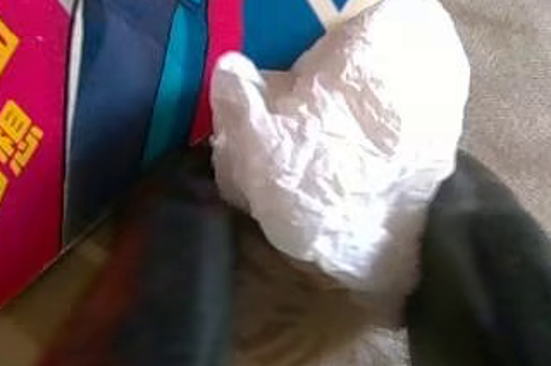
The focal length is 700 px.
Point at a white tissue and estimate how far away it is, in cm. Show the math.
Location: (334, 148)
Edge pixels: (212, 87), (454, 167)
Span in pixels = sqrt((454 - 212)**2 + (167 - 87)**2) = 255 px
Physical span ~ 3.1 cm
Depth = focal length * physical span / span in pixels = 700 * 3.1 / 255 = 8.5 cm
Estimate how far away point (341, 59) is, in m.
0.08
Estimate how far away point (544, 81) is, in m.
0.10
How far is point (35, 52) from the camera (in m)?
0.08
